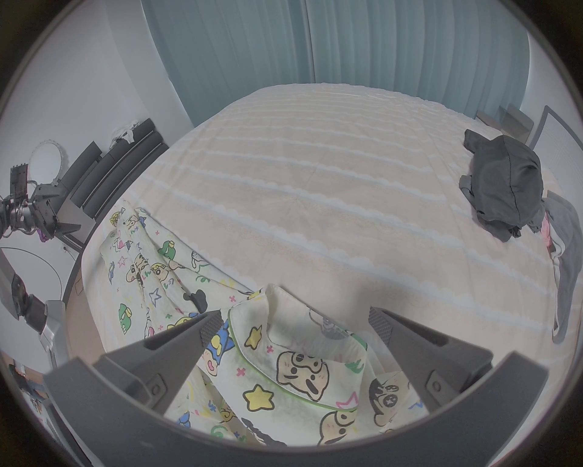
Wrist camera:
Q1. How far is the surface at (280, 362) from me, looking through this camera (cm)?
A1. 12 centimeters.

Q2. The surface at (329, 262) is how far from the camera (cm)?
A2. 18 centimeters.

Q3. How far into the scene is the surface at (271, 160), counting from the camera (cm)?
A3. 31 centimeters.

Q4. Please report the distance between the lens and the surface at (164, 342). Report lengths in cm.
A4. 4 centimeters.

Q5. How far does the camera sit from the surface at (393, 108) (cm)?
A5. 43 centimeters.

Q6. What's the distance from my viewpoint to the surface at (198, 179) (cm)?
A6. 32 centimeters.

